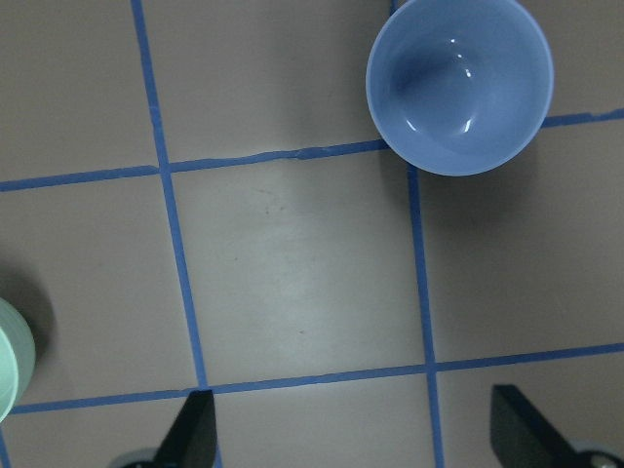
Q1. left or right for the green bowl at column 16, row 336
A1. left

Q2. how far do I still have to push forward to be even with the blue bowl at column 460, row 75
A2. 11.0 inches

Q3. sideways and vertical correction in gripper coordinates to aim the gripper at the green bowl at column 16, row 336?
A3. 11.3 inches to the left, 2.5 inches down

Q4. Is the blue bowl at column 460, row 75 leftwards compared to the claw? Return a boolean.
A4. false

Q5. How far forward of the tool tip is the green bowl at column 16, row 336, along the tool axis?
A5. 9.6 inches

